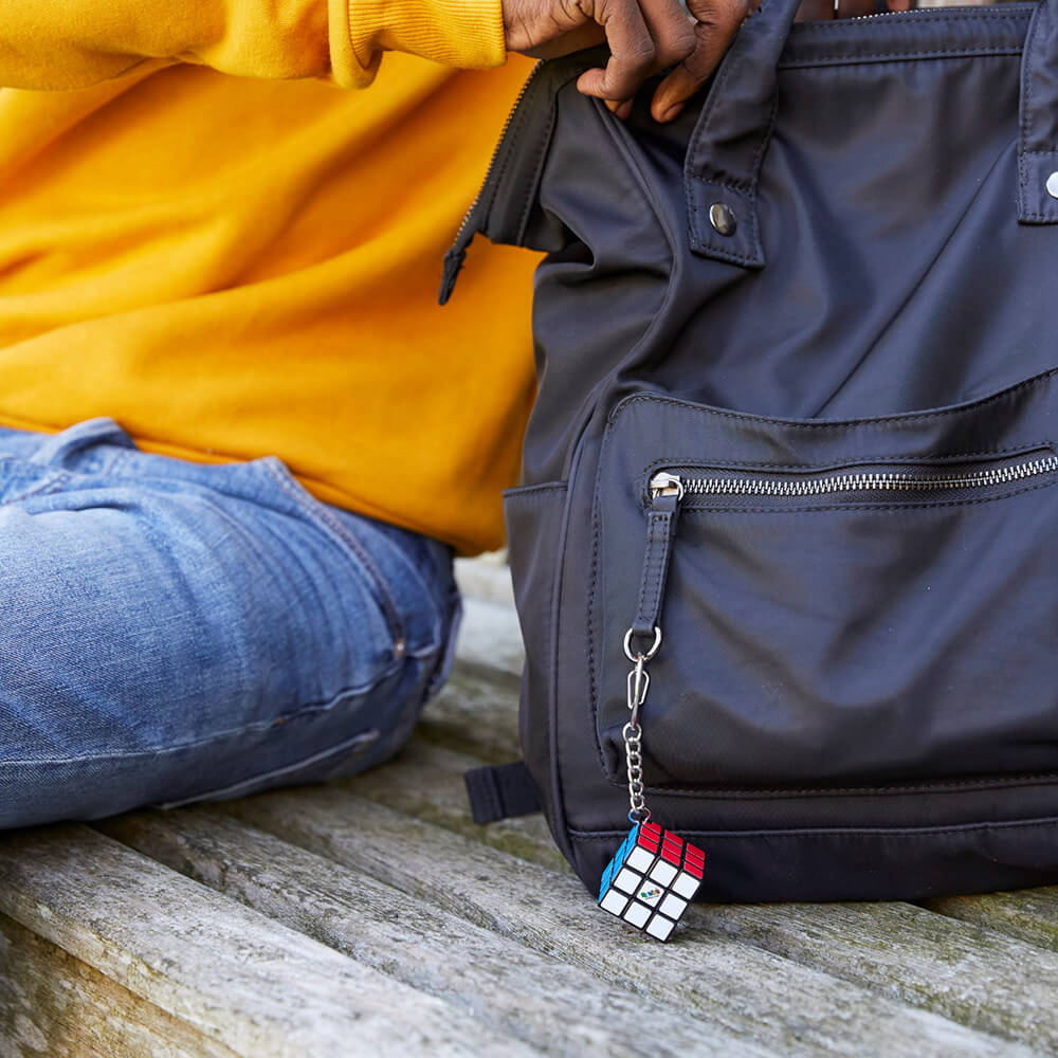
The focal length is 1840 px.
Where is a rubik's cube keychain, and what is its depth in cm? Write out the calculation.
Position in the image: (648, 845)
Opposite edges: (631, 632), (654, 936)
Span in the image = √((654 − 631)² + (936 − 632)²) = 305 px
Real span ≈ 12.3 cm
Distance = focal length × real span / span in the image = 1840 × 12.3 / 305 = 74.2 cm
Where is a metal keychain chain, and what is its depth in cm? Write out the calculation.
Position in the image: (634, 727)
Opposite edges: (632, 630), (634, 822)
Span in the image = √((634 − 632)² + (822 − 630)²) = 192 px
Real span ≈ 7.8 cm
Distance = focal length × real span / span in the image = 1840 × 7.8 / 192 = 74.8 cm
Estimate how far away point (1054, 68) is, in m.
0.761
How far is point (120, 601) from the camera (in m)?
0.812
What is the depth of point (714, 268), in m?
0.778
